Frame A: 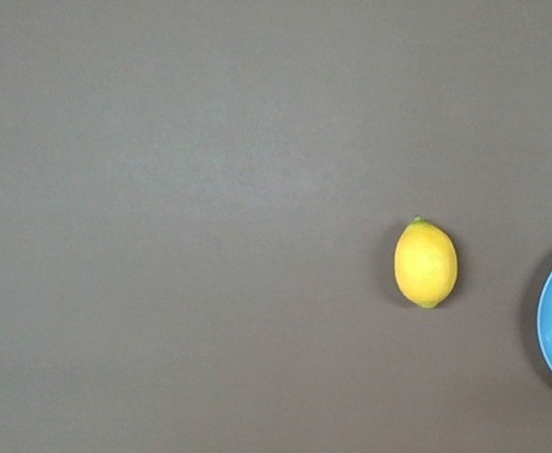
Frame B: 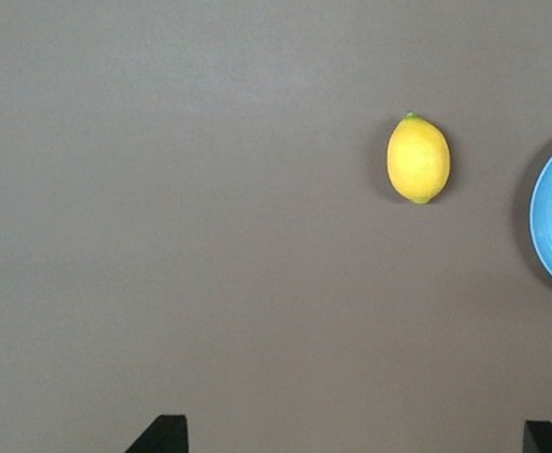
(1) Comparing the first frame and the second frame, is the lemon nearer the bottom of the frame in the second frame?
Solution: No
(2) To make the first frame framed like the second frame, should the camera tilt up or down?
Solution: Down
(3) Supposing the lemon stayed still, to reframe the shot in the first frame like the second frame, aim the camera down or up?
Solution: Down
